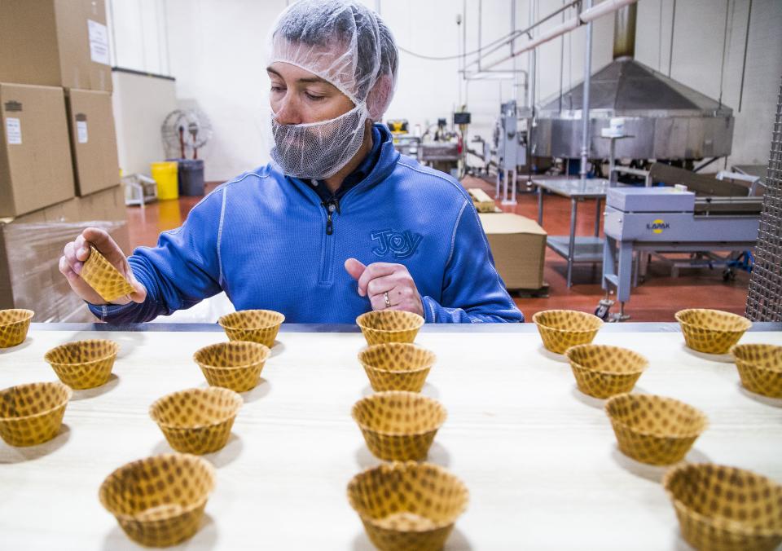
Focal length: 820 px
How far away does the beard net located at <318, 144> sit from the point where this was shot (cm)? 140.9 centimeters
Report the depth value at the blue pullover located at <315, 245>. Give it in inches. 56.5 inches
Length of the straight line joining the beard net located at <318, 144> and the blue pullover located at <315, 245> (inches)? 6.9 inches
